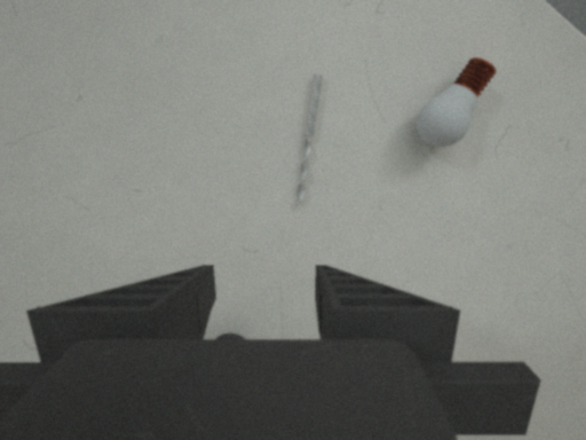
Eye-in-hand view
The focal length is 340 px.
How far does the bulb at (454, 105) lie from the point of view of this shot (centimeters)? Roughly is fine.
13 cm.
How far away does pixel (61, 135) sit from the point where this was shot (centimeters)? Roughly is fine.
15 cm.
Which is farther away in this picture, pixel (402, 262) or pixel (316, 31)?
Pixel (402, 262).
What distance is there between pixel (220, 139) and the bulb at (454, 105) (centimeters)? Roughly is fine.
10 cm.
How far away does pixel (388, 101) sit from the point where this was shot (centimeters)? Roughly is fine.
15 cm.
